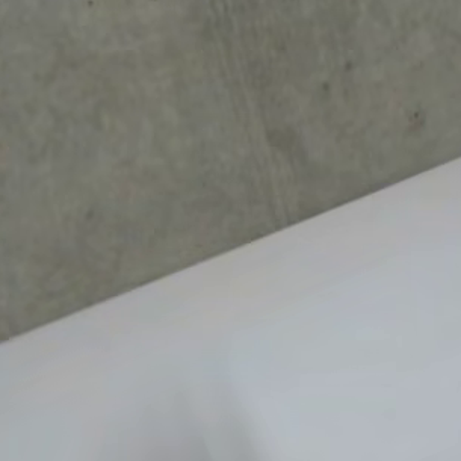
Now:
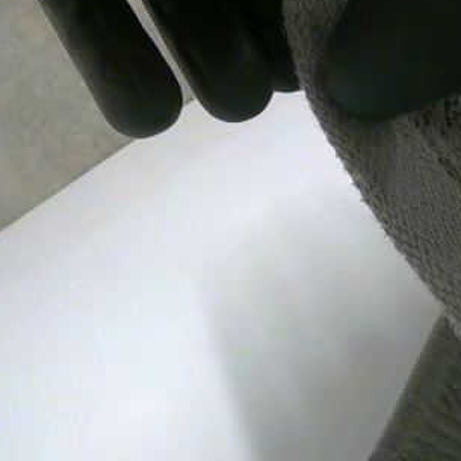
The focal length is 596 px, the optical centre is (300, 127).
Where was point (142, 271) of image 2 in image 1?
out of view
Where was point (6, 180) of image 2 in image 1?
out of view
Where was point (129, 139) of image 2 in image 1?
[29, 328]
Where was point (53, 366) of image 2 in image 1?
out of view
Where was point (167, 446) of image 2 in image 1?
out of view
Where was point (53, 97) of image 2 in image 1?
out of view
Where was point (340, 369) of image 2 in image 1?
out of view
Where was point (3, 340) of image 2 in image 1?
out of view
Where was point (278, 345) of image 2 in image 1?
out of view
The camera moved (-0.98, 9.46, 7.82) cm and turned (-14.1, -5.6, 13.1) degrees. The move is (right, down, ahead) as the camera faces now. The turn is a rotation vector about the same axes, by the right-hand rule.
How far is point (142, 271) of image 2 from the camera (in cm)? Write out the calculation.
In image 1: out of view, so can't triangulate
Depth by eye ≈ 36.8 cm
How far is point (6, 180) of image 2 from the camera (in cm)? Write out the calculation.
In image 1: out of view, so can't triangulate
Depth by eye ≈ 60.4 cm
